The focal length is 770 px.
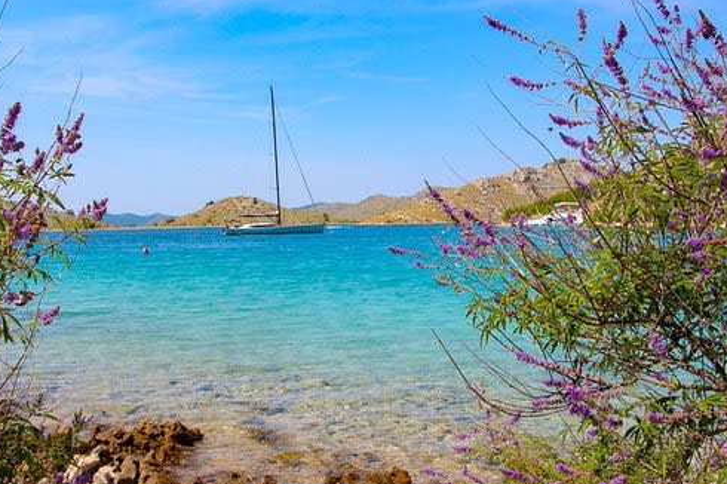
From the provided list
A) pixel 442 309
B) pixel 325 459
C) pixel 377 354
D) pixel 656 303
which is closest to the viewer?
pixel 656 303

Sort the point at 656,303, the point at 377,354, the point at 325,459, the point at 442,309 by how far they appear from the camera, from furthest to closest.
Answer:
1. the point at 442,309
2. the point at 377,354
3. the point at 325,459
4. the point at 656,303

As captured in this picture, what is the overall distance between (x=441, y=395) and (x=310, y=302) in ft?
57.7

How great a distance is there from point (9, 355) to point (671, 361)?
15188 millimetres

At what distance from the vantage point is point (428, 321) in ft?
78.2

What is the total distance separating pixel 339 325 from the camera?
23900 millimetres

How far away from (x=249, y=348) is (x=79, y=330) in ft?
22.5

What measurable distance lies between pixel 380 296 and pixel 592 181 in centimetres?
2806

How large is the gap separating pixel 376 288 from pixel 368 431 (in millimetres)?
24334

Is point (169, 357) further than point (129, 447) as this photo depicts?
Yes

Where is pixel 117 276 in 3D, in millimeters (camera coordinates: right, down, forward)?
(-15382, 2207, 48386)

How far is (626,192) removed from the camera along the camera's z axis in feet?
14.2

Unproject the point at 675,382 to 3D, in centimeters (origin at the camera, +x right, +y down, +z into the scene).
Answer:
(164, 74, 400)

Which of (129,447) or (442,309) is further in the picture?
(442,309)

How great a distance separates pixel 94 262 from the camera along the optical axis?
68026 mm

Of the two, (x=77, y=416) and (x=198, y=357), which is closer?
(x=77, y=416)

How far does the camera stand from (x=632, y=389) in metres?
4.35

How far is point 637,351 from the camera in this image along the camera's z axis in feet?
13.8

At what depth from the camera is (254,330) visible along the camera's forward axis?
23282 mm

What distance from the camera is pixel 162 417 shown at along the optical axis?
42.8ft

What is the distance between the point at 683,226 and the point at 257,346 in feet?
55.5

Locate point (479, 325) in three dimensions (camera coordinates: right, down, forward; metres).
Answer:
(0.72, 0.52, 4.71)

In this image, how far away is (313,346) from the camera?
20086 millimetres
